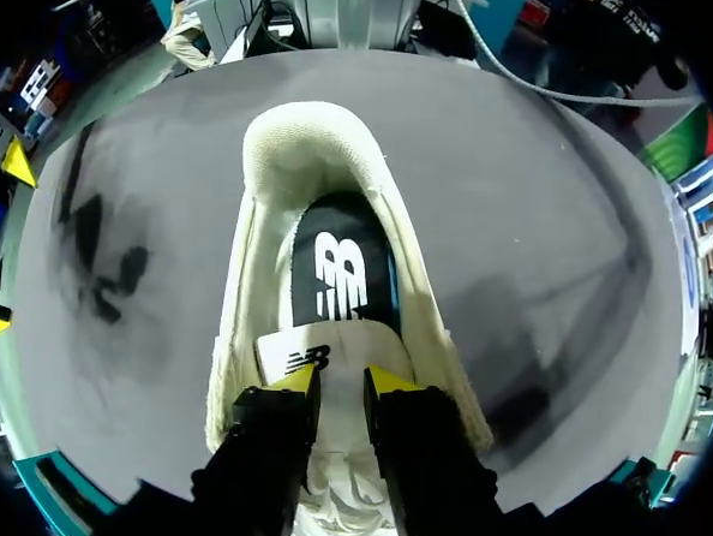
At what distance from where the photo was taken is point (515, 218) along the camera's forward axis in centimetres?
19.4

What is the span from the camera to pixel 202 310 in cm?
16.6

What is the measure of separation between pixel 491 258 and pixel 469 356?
7.8 centimetres

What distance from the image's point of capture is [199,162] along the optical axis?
0.629 feet

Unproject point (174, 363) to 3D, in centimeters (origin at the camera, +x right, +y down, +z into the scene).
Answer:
(-14.6, 7.6, 15.5)

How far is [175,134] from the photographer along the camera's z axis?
19.9cm

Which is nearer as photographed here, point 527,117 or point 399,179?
point 399,179

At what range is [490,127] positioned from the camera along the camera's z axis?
215 mm

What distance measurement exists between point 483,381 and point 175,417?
253 mm

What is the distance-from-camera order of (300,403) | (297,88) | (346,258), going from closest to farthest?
(300,403) → (346,258) → (297,88)

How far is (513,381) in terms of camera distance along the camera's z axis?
0.164 meters

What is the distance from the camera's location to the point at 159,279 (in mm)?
168

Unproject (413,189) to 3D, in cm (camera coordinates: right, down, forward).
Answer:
(4.5, -6.3, 19.3)

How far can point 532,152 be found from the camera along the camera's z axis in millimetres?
214

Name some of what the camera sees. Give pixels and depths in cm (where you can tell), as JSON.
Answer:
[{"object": "tongue", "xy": [299, 353]}, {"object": "black insole", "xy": [339, 269], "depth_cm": 13.1}]

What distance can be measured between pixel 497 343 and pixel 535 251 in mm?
92

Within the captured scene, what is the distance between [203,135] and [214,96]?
0.218ft

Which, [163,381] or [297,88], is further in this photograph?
[297,88]
